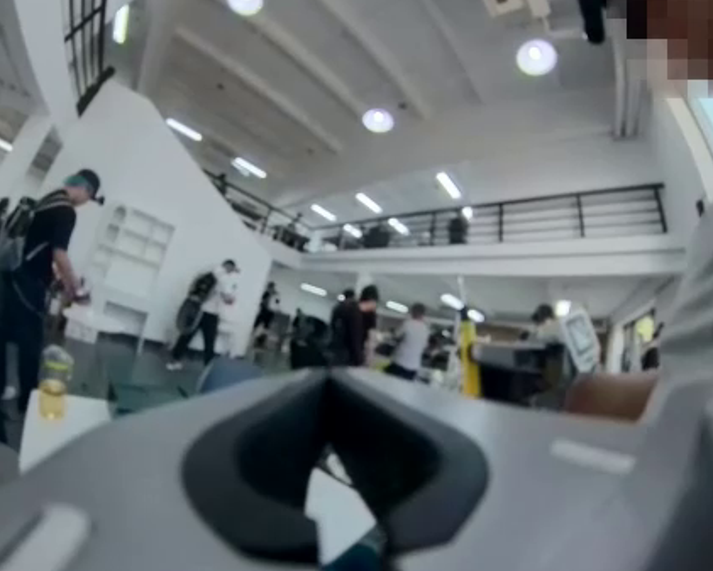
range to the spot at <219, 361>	1.3 m
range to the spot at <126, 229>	2.6 m
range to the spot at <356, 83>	4.7 m
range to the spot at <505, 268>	3.7 m
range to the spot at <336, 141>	6.6 m
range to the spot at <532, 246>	3.5 m
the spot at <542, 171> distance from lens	3.9 m
